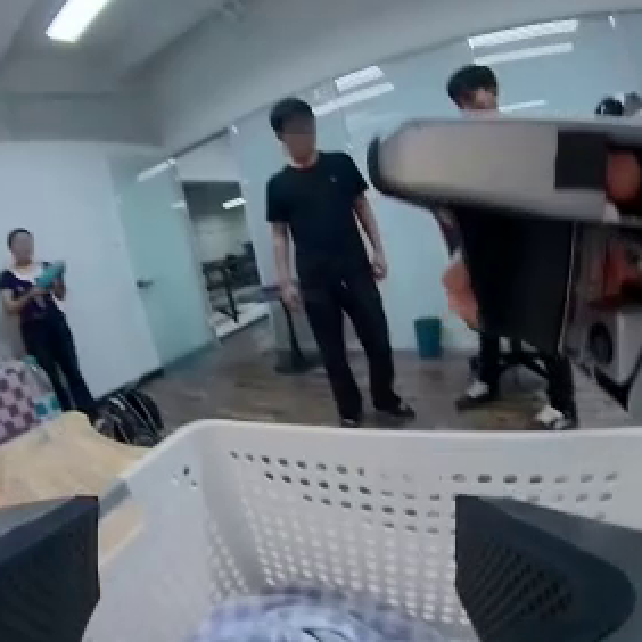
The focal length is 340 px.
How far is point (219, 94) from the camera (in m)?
2.82
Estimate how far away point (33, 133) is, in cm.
231.3
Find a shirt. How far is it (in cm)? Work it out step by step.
Location: (313, 199)
Edges: (315, 162), (318, 281)
Apparent size = sqrt((318 - 315)^2 + (281 - 162)^2) = 119 px
Actual size ≈ 57.8 cm
Distance from the camera = focal length * actual size / apparent size = 340 * 57.8 / 119 = 165.1 cm
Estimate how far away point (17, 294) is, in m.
2.04
